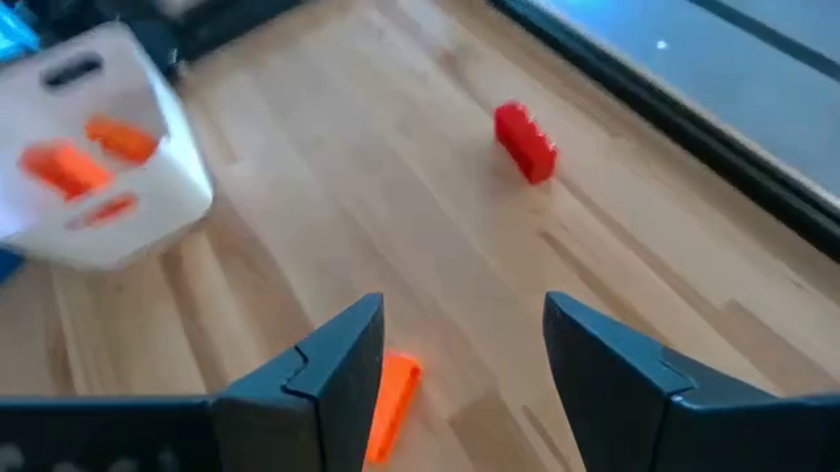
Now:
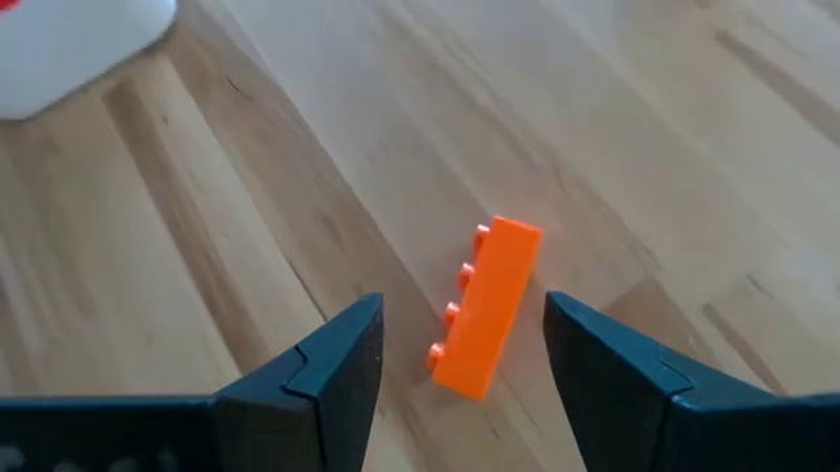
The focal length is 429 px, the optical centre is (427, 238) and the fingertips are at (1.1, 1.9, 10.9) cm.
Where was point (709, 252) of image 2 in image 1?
[528, 371]
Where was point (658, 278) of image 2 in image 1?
[496, 389]
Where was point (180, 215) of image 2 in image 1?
[201, 344]
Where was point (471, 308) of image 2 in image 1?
[378, 412]
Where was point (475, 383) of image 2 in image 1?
[381, 453]
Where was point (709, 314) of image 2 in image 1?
[525, 412]
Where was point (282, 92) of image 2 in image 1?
[276, 261]
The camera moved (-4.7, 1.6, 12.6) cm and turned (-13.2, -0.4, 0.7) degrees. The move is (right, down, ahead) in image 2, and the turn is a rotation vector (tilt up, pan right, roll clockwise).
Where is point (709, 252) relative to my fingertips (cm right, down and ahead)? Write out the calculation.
Same point in image 1: (528, 371)
Lens distortion: small
With the camera's turn undone = (528, 371) rotated by (13.2, 0.4, -0.7) degrees = (528, 267)
Parallax in x = 528 - 709 = -181 px
Pixels from centre = 528 - 427 = 101 px
Depth = (focal length * move right - pixels from centre * move ahead) / parallax = (429 * (-4.7) - 101 * 12.6) / (-181) = (-2016.3 - 1272.6) / (-181) = -3288.9 / (-181) = 18.2 cm
Right of the camera = (x - centre x) * depth / focal length = (709 - 427) * 18.2 / 429 = 12.0 cm
Down from the camera = (y - centre y) * depth / focal length = (252 - 238) * 18.2 / 429 = 0.6 cm
From the fingertips = (right, down, depth) - fingertips = (12.0, 0.6, 18.2) - (1.1, 1.9, 10.9) = (10.9, -1.3, 7.3) cm
Between the fingers? no
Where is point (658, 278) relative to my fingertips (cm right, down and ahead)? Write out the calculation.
Same point in image 1: (496, 389)
Lens distortion: small
With the camera's turn undone = (496, 389) rotated by (13.2, 0.4, -0.7) degrees = (497, 284)
Parallax in x = 497 - 658 = -161 px
Pixels from centre = 497 - 427 = 70 px
Depth = (focal length * move right - pixels from centre * move ahead) / parallax = (429 * (-4.7) - 70 * 12.6) / (-161) = (-2016.3 - 882) / (-161) = -2898.3 / (-161) = 18.0 cm
Right of the camera = (x - centre x) * depth / focal length = (658 - 427) * 18.0 / 429 = 9.7 cm
Down from the camera = (y - centre y) * depth / focal length = (278 - 238) * 18.0 / 429 = 1.7 cm
From the fingertips = (right, down, depth) - fingertips = (9.7, 1.7, 18.0) - (1.1, 1.9, 10.9) = (8.6, -0.2, 7.1) cm
Between the fingers? no
